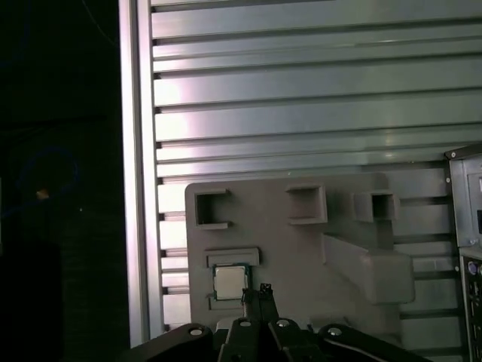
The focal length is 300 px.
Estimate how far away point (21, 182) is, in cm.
120.6
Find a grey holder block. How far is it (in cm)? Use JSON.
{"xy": [377, 205], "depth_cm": 30.8}
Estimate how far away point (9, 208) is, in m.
1.20
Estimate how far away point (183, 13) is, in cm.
34.2
